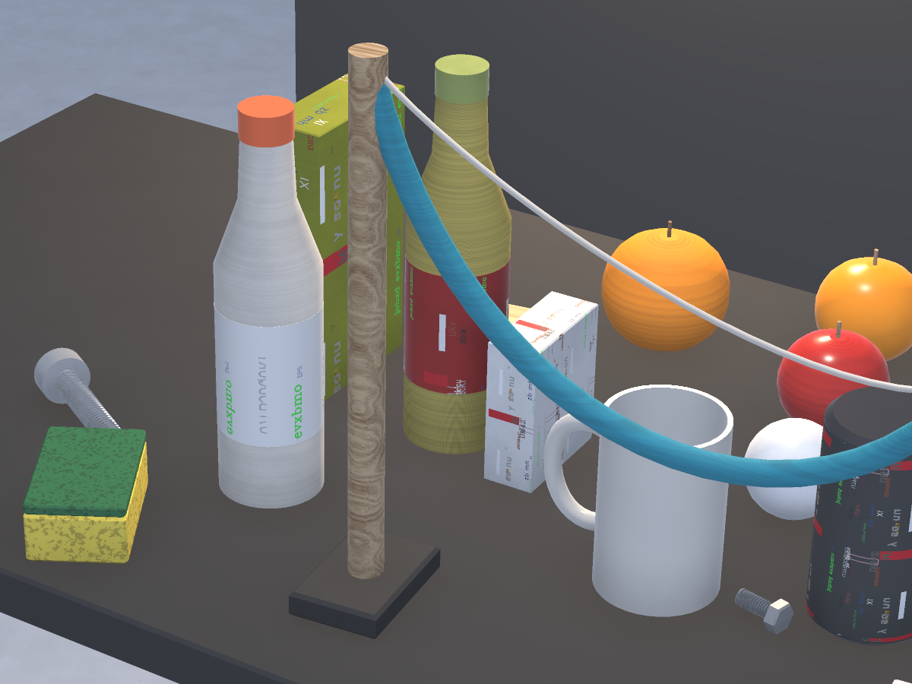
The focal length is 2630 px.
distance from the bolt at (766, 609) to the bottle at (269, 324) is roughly 0.3 m
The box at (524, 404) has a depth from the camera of 1.5 m.
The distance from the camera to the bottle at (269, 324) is 1.4 m.
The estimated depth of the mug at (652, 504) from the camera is 1.4 m.
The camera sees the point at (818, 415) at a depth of 1.5 m.
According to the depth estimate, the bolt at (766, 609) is 1.4 m from the camera.
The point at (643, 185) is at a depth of 2.1 m.
